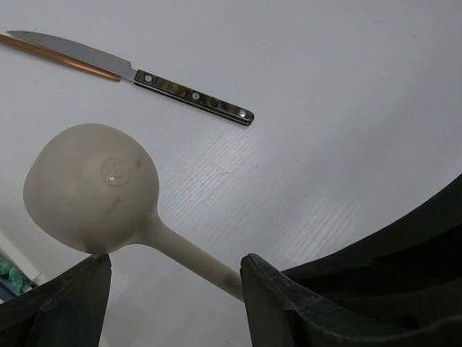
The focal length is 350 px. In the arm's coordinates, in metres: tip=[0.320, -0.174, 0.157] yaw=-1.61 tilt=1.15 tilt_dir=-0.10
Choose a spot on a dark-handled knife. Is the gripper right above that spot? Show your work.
Dark-handled knife: at (103, 60)
Spot straight below the gripper: (175, 257)
Error right in the picture ≈ -0.055 m
Error up in the picture ≈ 0.200 m
Picture right, in the arm's axes = (cos(yaw), sin(yaw)) = (cos(-1.61), sin(-1.61)) = (-0.039, -0.999)
Picture up, in the arm's axes = (-sin(yaw), cos(yaw)) = (0.999, -0.039)
Move = error right × picture right + error up × picture up = -0.055 × (-0.039, -0.999) + 0.200 × (0.999, -0.039) = (0.202, 0.047) m
Goal = tip + move = (0.320, -0.174) + (0.202, 0.047) = (0.522, -0.127) m
Distance to move = √(0.202² + 0.047²) = 0.207 m
Lined up (within 0.02 m)? 0.207 ≥ 0.02, so no
